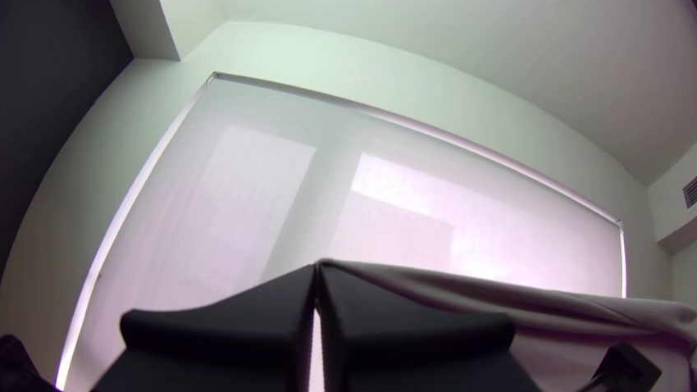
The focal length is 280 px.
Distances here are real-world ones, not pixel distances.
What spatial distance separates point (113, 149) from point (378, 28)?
1184 millimetres

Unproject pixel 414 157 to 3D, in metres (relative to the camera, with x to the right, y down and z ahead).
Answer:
(0.205, -0.117, 0.852)

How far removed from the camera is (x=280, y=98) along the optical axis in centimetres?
92.0

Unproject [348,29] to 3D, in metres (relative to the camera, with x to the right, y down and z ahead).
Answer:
(0.016, -0.735, 1.096)

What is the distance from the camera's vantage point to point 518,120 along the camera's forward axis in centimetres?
99.0

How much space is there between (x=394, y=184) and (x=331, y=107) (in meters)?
0.343

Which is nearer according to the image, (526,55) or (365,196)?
(365,196)

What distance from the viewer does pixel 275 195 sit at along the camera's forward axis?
75.4 cm

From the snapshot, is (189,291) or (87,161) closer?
(189,291)

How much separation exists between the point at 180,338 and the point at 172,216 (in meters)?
0.812

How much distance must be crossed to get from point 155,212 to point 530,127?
140.8 centimetres

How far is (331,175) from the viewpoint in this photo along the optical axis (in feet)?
2.613

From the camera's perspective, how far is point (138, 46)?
0.997 m

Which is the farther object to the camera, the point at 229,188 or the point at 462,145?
the point at 462,145

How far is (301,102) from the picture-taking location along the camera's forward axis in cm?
92.0

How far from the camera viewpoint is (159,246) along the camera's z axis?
0.650 m

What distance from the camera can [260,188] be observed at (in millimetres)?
760
